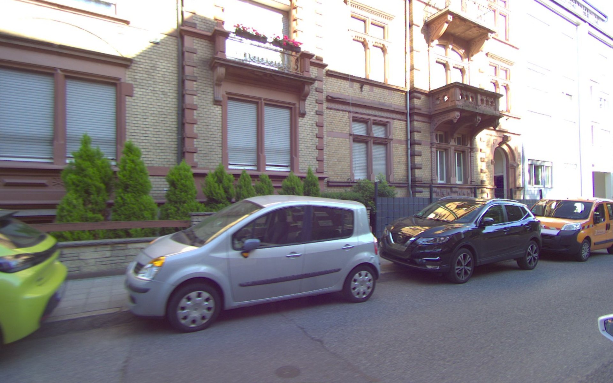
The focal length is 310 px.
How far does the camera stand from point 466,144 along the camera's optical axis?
15.1 metres

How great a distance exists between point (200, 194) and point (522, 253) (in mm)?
8240

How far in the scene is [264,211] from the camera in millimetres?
4293

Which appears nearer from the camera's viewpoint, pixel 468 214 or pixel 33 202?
pixel 33 202

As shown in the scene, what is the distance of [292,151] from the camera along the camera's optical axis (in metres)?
10.4

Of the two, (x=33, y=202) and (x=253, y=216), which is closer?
(x=253, y=216)

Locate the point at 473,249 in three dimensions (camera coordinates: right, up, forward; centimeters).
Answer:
(335, -108, 640)

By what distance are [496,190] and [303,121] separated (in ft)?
44.8

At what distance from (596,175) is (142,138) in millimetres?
32893

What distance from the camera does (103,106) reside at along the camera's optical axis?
809 cm

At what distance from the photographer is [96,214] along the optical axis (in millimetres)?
6602

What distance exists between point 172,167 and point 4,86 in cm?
399

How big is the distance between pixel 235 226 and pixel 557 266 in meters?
7.63

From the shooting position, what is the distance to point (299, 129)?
10524 mm

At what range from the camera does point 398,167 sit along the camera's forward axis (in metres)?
13.2

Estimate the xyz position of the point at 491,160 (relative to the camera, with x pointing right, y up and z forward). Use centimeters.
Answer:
(1071, 190, 1843)

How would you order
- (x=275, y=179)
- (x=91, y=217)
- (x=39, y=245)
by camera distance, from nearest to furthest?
(x=39, y=245)
(x=91, y=217)
(x=275, y=179)

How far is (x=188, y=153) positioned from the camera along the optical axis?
8699 millimetres

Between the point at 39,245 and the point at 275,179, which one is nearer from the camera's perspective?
the point at 39,245

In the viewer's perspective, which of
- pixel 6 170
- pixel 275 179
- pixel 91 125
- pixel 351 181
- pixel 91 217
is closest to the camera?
pixel 91 217

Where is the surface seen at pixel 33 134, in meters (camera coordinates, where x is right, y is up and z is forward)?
(-6.48, 1.33, 7.39)

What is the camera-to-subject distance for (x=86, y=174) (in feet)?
21.6

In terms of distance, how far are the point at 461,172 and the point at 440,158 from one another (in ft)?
4.78
